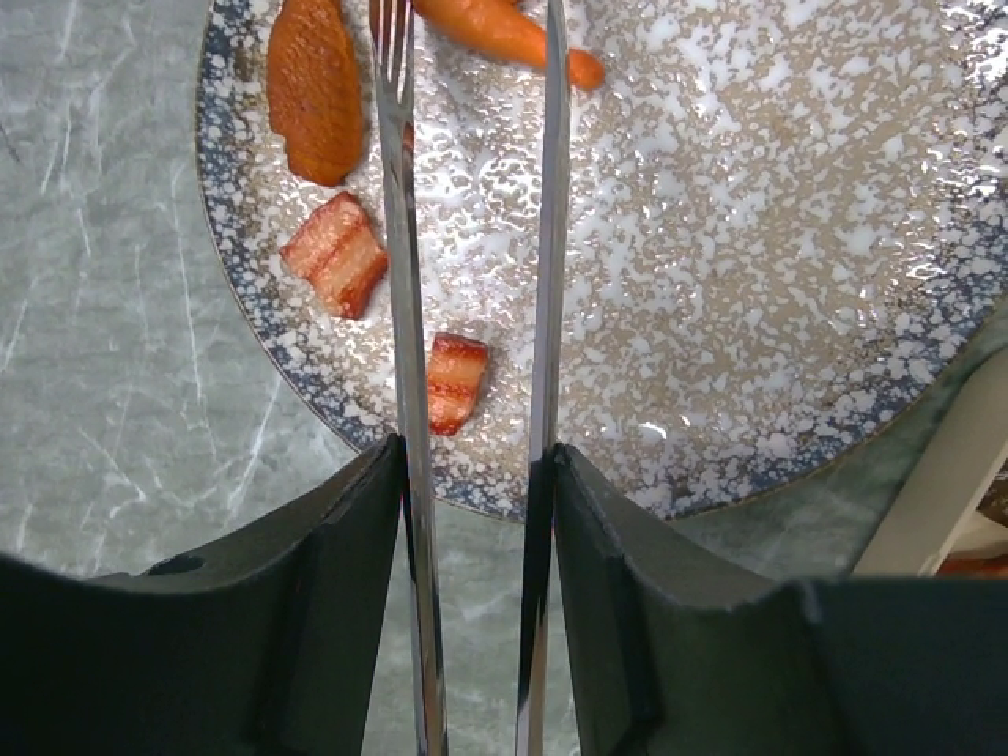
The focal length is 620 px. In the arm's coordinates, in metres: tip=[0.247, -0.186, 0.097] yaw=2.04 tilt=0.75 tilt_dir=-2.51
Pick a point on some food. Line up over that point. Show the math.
Food: at (457, 366)
Where the gripper would land: (521, 400)
Error right in the picture: about -0.020 m
Error up in the picture: about 0.014 m
Picture right, in the arm's axes = (cos(yaw), sin(yaw)) = (cos(2.04), sin(2.04)) = (-0.452, 0.892)
Picture up, in the arm's axes = (-sin(yaw), cos(yaw)) = (-0.892, -0.452)
Move = error right * picture right + error up * picture up = -0.020 * (-0.452, 0.892) + 0.014 * (-0.892, -0.452) = (-0.003, -0.024) m
Target = tip + move = (0.247, -0.186) + (-0.003, -0.024) = (0.244, -0.210) m
Distance to move = sqrt((-0.003)^2 + (-0.024)^2) = 0.024 m
Lined up already (within 0.02 m)? 0.024 >= 0.02, so no
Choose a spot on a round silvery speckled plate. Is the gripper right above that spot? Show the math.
Round silvery speckled plate: at (789, 251)
Where the gripper would land: (521, 400)
Error right in the picture: about 0.088 m
Error up in the picture: about 0.053 m
Picture right, in the arm's axes = (cos(yaw), sin(yaw)) = (cos(2.04), sin(2.04)) = (-0.452, 0.892)
Picture up, in the arm's axes = (-sin(yaw), cos(yaw)) = (-0.892, -0.452)
Move = error right * picture right + error up * picture up = 0.088 * (-0.452, 0.892) + 0.053 * (-0.892, -0.452) = (-0.087, 0.055) m
Target = tip + move = (0.247, -0.186) + (-0.087, 0.055) = (0.160, -0.131) m
Distance to move = sqrt((-0.087)^2 + 0.055^2) = 0.103 m
Lined up (within 0.02 m)? 0.103 >= 0.02, so no
